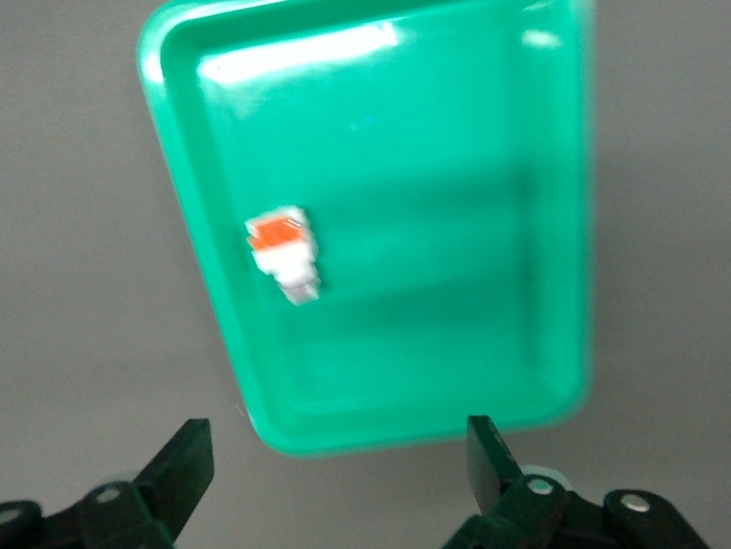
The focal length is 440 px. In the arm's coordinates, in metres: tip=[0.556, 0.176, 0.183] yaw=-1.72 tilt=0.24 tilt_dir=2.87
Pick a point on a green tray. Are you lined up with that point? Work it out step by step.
Green tray: at (423, 125)
Spot straight below the gripper: (361, 283)
Error right in the picture ≈ 0.045 m
Error up in the picture ≈ 0.113 m
Picture right, in the arm's axes = (cos(yaw), sin(yaw)) = (cos(-1.72), sin(-1.72)) = (-0.149, -0.989)
Picture up, in the arm's axes = (-sin(yaw), cos(yaw)) = (0.989, -0.149)
Move = error right × picture right + error up × picture up = 0.045 × (-0.149, -0.989) + 0.113 × (0.989, -0.149) = (0.105, -0.061) m
Goal = tip + move = (0.556, 0.176) + (0.105, -0.061) = (0.661, 0.115) m
Length of the move = √(0.105² + (-0.061)²) = 0.121 m
Lined up (within 0.02 m)? 0.121 ≥ 0.02, so no
